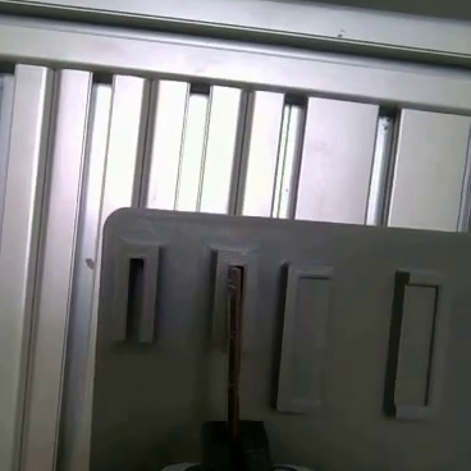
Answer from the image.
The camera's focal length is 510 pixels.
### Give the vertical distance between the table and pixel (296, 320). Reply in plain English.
Relative to the table, the height of pixel (296, 320) is 1.5cm.

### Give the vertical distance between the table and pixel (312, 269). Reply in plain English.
Relative to the table, the height of pixel (312, 269) is 1.5cm.

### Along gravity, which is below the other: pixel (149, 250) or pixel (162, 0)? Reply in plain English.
The one that's lower is pixel (162, 0).

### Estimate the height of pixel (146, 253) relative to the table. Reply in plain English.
Pixel (146, 253) is 2.7cm above the table.

